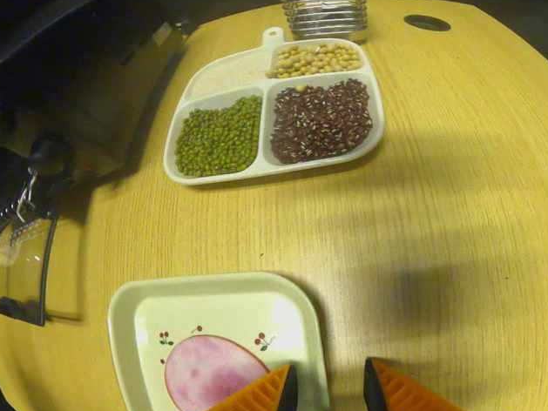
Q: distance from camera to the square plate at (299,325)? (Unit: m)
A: 0.155
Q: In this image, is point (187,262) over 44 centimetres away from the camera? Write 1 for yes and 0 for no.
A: 0
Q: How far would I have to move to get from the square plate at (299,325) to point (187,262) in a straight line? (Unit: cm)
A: 10.0
